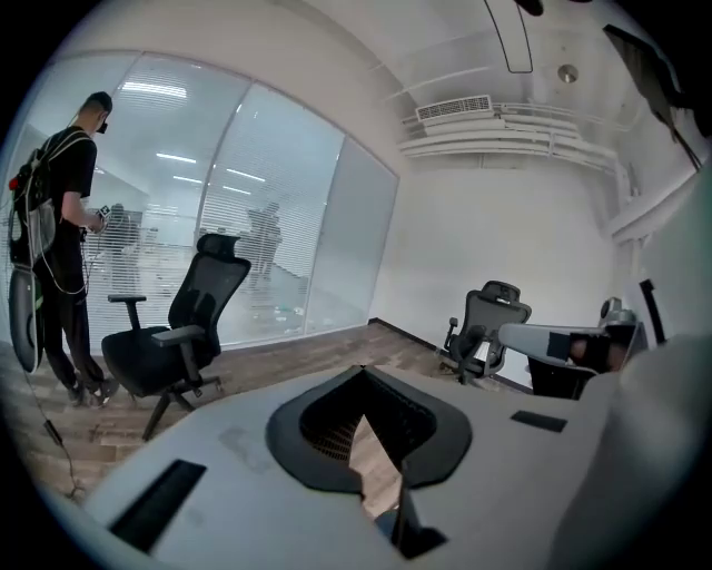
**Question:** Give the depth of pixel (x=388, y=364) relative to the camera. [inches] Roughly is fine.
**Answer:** About 63 in from the camera.

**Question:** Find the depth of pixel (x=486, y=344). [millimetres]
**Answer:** About 1053 mm.

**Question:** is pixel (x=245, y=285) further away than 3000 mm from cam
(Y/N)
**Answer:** N

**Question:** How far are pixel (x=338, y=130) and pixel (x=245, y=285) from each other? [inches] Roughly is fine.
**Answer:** The distance is about 68 in.

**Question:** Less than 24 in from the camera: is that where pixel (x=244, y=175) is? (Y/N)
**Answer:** N

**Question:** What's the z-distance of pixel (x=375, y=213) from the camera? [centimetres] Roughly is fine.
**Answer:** Depth: 201 cm.

